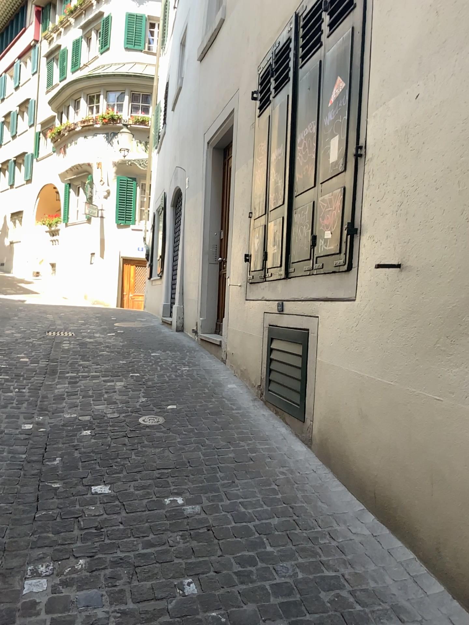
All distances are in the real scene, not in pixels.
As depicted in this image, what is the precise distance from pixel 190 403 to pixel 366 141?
2.45 m

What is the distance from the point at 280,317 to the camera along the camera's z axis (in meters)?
4.09

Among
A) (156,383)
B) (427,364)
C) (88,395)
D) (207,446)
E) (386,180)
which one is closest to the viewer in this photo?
(427,364)

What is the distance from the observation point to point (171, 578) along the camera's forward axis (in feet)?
6.83

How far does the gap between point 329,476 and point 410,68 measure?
2.19 meters

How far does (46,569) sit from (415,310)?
1.89 m

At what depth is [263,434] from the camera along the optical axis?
3.65 meters

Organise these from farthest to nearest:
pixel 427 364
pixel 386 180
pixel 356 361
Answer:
pixel 356 361
pixel 386 180
pixel 427 364

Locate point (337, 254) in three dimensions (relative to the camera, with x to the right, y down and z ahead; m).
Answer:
(0.61, -0.34, 3.14)

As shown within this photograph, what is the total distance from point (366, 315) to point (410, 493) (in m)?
0.90

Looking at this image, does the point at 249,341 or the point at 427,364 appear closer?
the point at 427,364

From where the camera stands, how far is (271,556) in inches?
88.7

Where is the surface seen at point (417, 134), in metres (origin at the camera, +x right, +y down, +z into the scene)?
(0.81, -0.78, 2.32)

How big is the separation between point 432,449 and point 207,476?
4.37 feet

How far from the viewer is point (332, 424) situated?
3.12m

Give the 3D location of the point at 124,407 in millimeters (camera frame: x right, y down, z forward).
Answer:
(-871, 763, 4105)

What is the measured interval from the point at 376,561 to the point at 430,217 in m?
1.49

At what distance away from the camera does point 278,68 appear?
15.3 feet

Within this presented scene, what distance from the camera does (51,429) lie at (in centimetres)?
357

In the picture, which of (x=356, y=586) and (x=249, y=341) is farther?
(x=249, y=341)

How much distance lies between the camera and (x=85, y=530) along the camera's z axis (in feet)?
7.87

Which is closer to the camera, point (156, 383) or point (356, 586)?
point (356, 586)

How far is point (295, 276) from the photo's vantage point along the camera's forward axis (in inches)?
151
